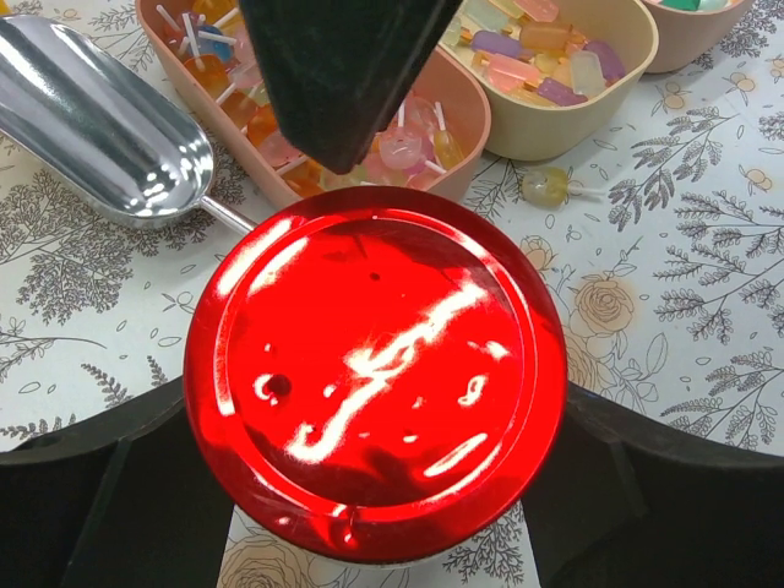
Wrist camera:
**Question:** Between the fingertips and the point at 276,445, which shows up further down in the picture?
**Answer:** The point at 276,445.

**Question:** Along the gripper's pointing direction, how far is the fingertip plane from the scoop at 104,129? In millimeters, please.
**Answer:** 111 mm.

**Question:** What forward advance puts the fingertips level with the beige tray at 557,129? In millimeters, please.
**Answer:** 120 mm.

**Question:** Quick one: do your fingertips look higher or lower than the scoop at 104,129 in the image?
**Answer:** Lower.

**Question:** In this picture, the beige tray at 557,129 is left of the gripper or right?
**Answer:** Right.

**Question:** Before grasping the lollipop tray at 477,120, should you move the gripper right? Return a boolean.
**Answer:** True

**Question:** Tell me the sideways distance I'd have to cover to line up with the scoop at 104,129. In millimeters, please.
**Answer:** 123 mm left.

